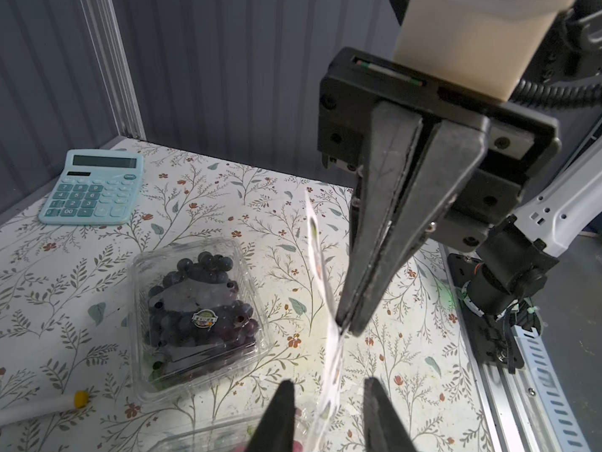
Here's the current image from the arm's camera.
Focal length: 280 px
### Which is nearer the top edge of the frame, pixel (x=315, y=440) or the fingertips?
the fingertips

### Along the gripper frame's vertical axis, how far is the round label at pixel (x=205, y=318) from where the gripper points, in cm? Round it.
down: 13

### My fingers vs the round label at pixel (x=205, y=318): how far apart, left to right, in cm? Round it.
left: 13

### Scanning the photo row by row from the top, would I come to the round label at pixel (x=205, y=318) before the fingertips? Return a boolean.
true

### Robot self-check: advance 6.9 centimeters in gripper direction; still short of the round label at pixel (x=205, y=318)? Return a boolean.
true

